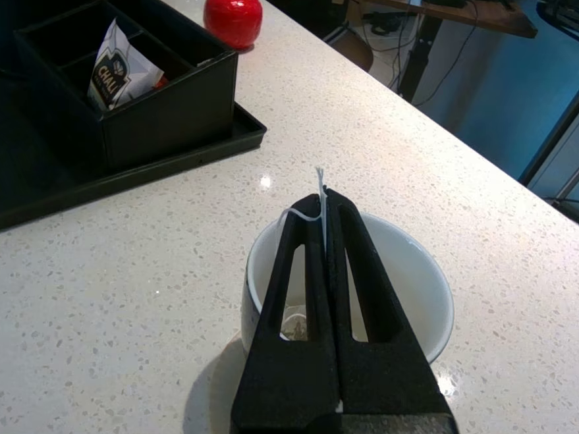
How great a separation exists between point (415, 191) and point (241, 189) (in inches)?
6.48

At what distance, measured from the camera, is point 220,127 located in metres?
0.38

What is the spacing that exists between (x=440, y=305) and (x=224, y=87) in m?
0.25

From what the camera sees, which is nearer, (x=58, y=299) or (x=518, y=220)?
(x=58, y=299)

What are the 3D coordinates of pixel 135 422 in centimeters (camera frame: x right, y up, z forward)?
(-8.0, -10.6, 21.7)

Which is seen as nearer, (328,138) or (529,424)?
(529,424)

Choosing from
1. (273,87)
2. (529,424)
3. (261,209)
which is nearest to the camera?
(529,424)

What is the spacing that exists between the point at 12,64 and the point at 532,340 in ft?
1.67

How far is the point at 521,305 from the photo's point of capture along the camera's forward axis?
32.0 centimetres

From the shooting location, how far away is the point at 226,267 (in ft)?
0.98

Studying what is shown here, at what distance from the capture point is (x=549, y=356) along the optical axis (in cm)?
29.0

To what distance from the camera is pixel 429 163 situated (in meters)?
0.44

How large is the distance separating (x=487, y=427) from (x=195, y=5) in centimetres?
65.9

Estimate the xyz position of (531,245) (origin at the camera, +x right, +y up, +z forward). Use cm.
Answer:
(21.2, -2.5, 37.2)

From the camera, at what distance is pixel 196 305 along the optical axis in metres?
0.27

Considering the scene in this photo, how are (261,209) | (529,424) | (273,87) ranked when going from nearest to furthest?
(529,424)
(261,209)
(273,87)

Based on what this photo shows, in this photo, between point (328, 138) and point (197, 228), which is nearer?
point (197, 228)

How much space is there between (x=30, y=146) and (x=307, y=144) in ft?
0.80

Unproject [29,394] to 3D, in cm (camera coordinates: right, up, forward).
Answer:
(-13.5, -9.3, 21.8)

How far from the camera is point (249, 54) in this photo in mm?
556

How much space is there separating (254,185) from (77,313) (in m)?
0.17

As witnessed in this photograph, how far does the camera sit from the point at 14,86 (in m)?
0.41

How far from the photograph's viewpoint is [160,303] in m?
0.27
